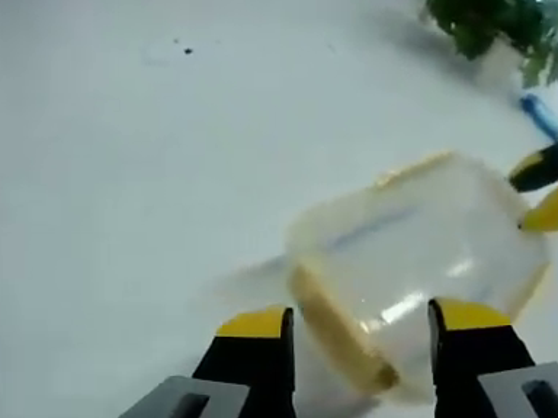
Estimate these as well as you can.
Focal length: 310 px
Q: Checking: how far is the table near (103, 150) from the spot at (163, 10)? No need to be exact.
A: about 29 centimeters
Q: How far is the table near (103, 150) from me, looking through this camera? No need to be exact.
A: about 22 centimeters
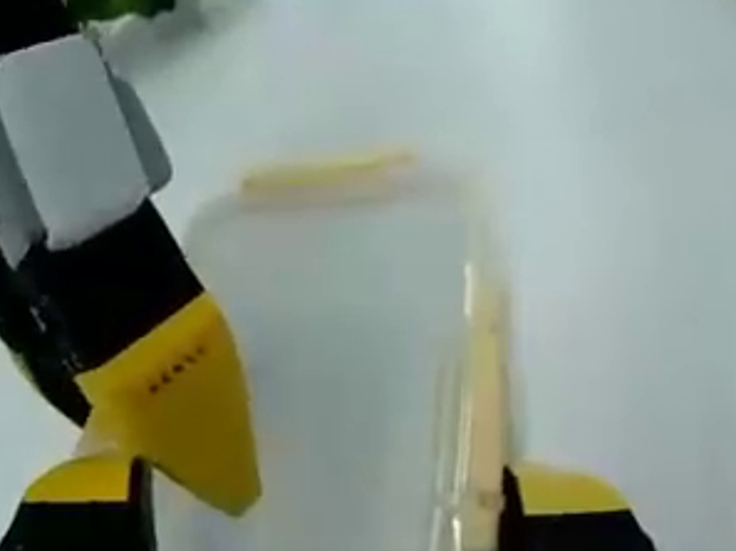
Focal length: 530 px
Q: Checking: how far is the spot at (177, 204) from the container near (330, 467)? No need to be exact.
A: about 21 centimeters
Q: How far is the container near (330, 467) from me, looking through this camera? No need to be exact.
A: about 19 centimeters
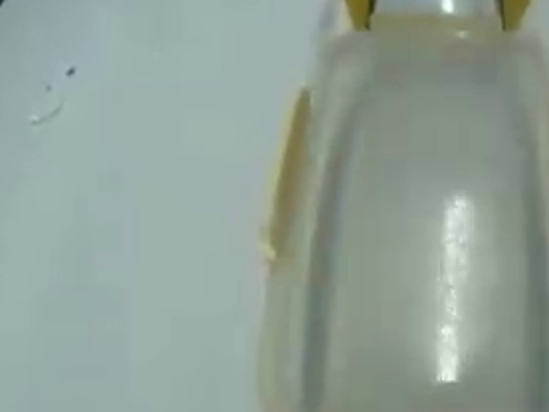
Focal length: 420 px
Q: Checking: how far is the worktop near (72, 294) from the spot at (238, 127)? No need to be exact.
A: about 15 centimeters
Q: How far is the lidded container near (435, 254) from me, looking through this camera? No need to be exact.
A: about 16 centimeters
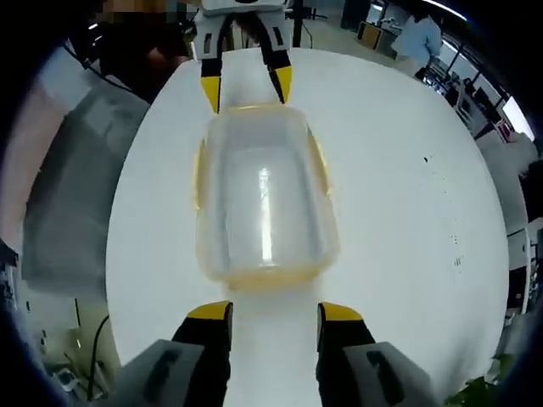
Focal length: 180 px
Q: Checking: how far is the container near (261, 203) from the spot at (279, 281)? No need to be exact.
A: about 9 centimeters
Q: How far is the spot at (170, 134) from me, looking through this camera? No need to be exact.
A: about 25 centimeters
